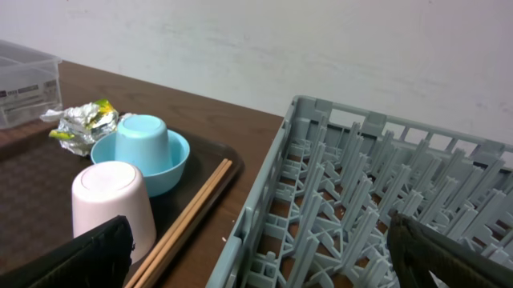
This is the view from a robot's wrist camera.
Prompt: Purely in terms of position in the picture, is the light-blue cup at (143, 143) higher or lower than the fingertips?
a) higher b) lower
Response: a)

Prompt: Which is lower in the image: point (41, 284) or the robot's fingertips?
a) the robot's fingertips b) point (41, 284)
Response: b)

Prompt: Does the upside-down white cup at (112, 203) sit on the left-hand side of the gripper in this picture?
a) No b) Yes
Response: b)

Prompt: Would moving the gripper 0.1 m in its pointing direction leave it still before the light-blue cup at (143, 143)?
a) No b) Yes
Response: b)

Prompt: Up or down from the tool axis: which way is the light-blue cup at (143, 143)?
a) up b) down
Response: b)

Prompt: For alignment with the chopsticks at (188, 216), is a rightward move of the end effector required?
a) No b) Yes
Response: a)

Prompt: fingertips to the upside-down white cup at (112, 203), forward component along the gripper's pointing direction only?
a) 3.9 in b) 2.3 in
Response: a)

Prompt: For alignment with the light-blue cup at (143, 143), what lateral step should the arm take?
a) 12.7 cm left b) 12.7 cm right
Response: a)

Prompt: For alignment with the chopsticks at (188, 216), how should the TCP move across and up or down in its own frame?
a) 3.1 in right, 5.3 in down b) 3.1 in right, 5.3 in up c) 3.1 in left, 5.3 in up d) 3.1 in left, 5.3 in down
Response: d)

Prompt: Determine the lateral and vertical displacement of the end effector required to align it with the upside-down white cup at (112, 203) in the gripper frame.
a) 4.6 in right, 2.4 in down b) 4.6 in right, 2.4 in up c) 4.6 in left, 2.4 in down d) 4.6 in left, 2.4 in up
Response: c)

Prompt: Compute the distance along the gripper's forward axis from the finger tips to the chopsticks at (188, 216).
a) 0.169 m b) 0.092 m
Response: a)

